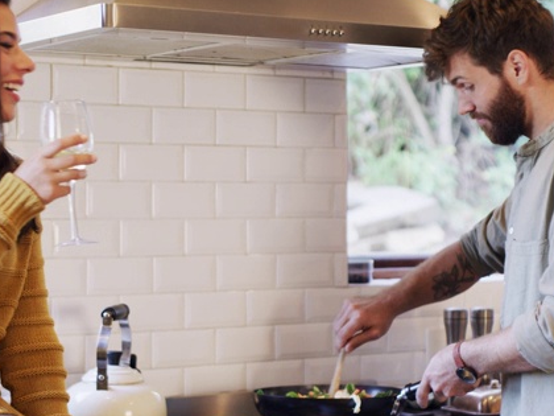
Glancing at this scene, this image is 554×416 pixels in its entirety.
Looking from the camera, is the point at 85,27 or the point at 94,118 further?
the point at 94,118

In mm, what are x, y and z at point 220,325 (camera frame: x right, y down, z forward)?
(-164, 344, 3675)

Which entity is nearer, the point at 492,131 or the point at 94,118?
the point at 492,131

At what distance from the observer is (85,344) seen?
3.45 m

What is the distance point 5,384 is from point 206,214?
4.10 feet

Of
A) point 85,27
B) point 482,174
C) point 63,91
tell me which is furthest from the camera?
point 482,174

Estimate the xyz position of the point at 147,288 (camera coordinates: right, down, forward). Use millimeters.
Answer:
(-367, 228, 3547)

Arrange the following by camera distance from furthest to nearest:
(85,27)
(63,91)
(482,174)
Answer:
(482,174), (63,91), (85,27)

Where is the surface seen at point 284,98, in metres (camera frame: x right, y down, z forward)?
(0.02, -0.33, 3.78)

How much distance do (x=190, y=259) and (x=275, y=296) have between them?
307mm

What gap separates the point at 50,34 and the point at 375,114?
1.47 metres

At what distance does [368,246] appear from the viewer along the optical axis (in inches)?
166

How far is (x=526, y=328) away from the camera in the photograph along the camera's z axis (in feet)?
8.62

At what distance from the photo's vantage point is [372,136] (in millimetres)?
4179

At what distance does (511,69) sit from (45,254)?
1347 millimetres

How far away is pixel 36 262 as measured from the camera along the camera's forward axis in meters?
2.50

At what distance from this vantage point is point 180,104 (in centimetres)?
360

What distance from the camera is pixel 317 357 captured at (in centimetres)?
384

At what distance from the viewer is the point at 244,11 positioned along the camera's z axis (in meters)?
2.93

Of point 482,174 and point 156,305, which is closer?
point 156,305

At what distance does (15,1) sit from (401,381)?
1.68 m

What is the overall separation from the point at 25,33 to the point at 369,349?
1.50 meters

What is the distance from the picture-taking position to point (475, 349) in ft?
9.01
